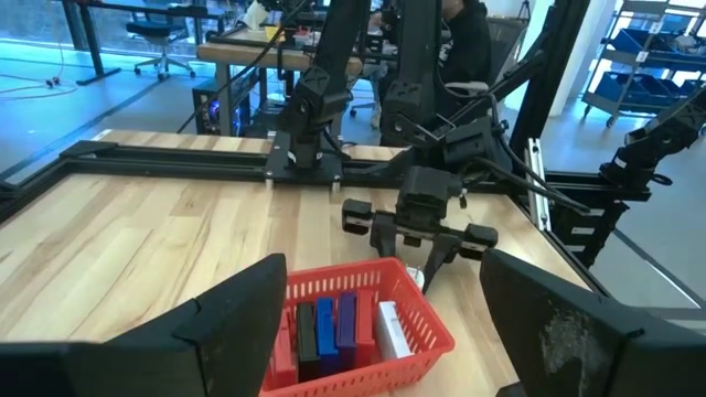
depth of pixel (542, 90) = 54 centimeters
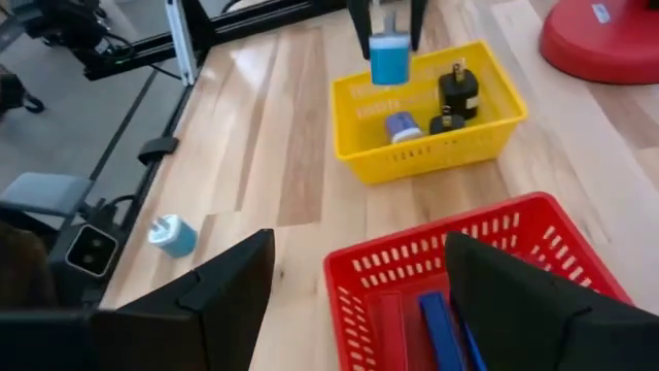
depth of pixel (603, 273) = 18 centimeters
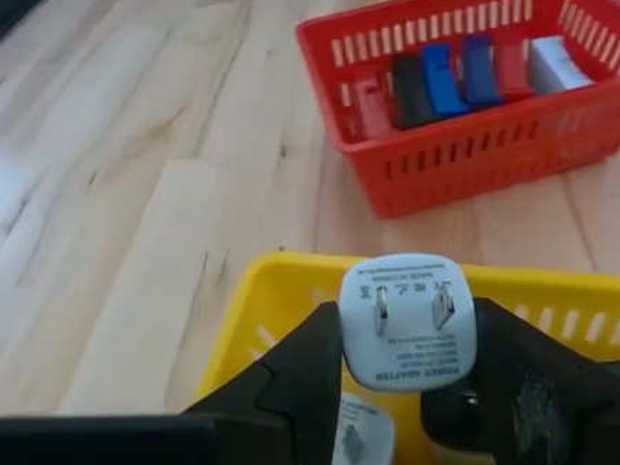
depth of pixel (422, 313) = 10 centimeters
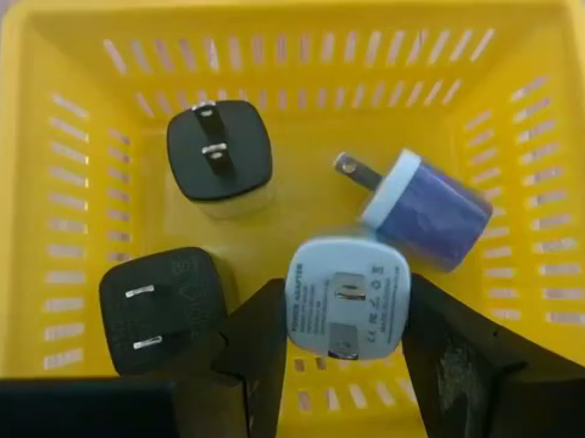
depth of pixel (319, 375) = 14 centimeters
